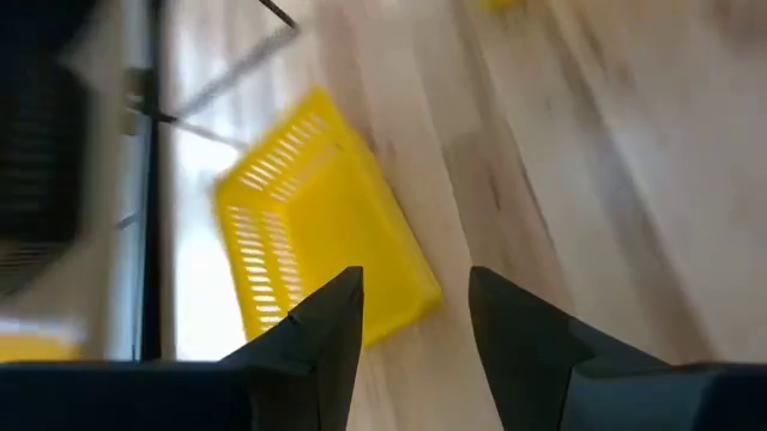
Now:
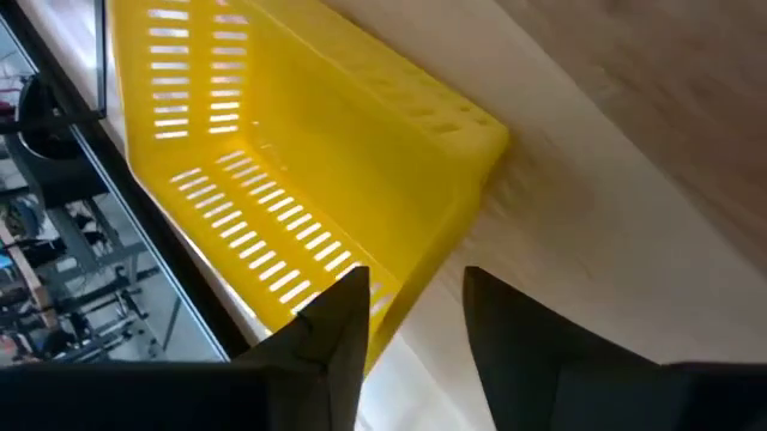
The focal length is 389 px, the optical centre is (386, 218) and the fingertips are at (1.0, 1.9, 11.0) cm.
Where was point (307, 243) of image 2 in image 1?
[290, 294]
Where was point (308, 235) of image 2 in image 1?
[292, 290]
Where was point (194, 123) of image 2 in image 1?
[268, 186]
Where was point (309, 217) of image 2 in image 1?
[298, 279]
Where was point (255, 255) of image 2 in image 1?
[259, 283]
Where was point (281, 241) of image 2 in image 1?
[277, 283]
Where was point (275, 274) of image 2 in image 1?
[267, 298]
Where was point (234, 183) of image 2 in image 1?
[265, 232]
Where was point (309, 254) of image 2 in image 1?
[292, 299]
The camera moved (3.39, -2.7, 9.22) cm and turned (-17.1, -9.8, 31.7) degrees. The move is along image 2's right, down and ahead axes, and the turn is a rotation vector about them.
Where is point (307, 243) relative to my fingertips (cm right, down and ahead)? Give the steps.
In image 1: (290, 294)
Lens distortion: small
Corrected for the turn = (290, 294) rotated by (17.1, 9.8, -31.7) degrees = (378, 202)
Shift in x = 378 - 307 = 71 px
Pixels from centre = 378 - 386 = -8 px
Depth = (focal length · move right - pixels from centre · move ahead) / shift = (389 · 3.39 - (-8) · 9.22) / 71 = (1318.71 - (-73.76)) / 71 = 1392.47 / 71 = 19.6 cm
Right of the camera = (x - centre x) · depth / focal length = (307 - 386) · 19.6 / 389 = -4.0 cm
Down from the camera = (y - centre y) · depth / focal length = (243 - 218) · 19.6 / 389 = 1.3 cm
From the fingertips = (right, down, depth) - fingertips = (-4.0, 1.3, 19.6) - (1.0, 1.9, 11.0) = (-5.0, -0.6, 8.6) cm
Would closing now pinch that exact spot? no
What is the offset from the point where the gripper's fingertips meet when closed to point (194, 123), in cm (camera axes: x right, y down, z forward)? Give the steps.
In image 1: (268, 186)
Lens distortion: small
Corrected for the turn = (268, 186) rotated by (17.1, 9.8, -31.7) degrees = (300, 124)
Shift in x = 300 - 194 = 106 px
Pixels from centre = 300 - 386 = -86 px
Depth = (focal length · move right - pixels from centre · move ahead) / shift = (389 · 3.39 - (-86) · 9.22) / 106 = (1318.71 - (-792.92)) / 106 = 2111.63 / 106 = 19.9 cm
Right of the camera = (x - centre x) · depth / focal length = (194 - 386) · 19.9 / 389 = -9.8 cm
Down from the camera = (y - centre y) · depth / focal length = (123 - 218) · 19.9 / 389 = -4.9 cm
From the fingertips = (right, down, depth) - fingertips = (-9.8, -4.9, 19.9) - (1.0, 1.9, 11.0) = (-10.8, -6.8, 8.9) cm
Would closing now pinch that exact spot? no
